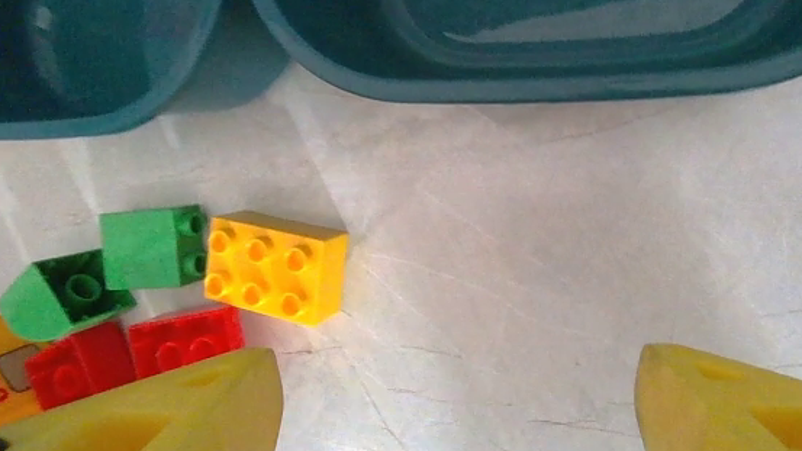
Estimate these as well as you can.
forward distance from the gripper tips along the approach axis to the flat yellow brick at (x=276, y=269): 96 mm
the flat yellow brick at (x=276, y=269) left or right of hand: left
